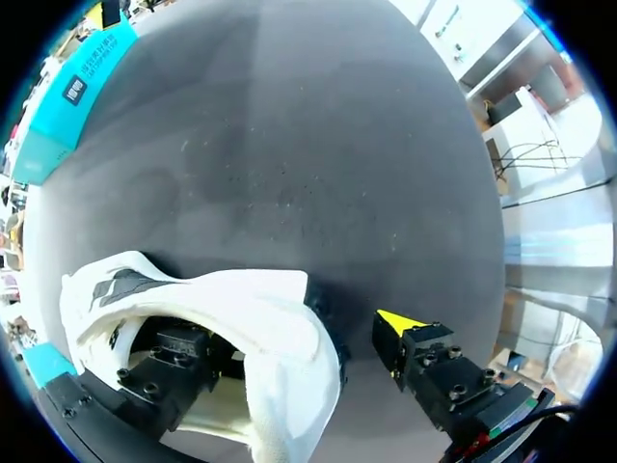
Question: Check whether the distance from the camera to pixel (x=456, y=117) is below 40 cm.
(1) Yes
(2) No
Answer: (1) Yes

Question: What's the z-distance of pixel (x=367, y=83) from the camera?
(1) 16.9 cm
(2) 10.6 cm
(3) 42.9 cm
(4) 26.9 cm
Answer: (1) 16.9 cm

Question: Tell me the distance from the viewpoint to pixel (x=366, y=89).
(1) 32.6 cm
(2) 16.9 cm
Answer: (2) 16.9 cm

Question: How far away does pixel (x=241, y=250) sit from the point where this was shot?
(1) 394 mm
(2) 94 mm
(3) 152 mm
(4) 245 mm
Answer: (3) 152 mm

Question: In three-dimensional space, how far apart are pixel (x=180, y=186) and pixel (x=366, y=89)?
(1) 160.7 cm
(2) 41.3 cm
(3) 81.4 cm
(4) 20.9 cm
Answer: (4) 20.9 cm

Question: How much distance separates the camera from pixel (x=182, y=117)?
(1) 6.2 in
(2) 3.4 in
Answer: (1) 6.2 in

